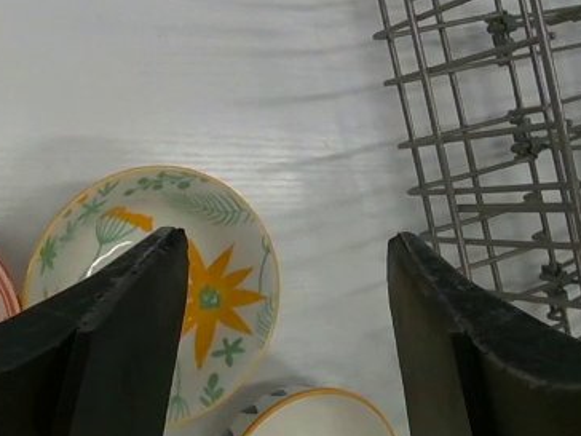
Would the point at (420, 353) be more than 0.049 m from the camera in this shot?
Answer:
Yes
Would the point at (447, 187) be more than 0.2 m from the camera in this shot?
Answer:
Yes
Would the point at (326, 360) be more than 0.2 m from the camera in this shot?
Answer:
Yes
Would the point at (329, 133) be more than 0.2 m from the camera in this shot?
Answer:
Yes
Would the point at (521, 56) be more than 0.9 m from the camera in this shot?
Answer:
No
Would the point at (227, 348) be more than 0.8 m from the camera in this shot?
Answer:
No
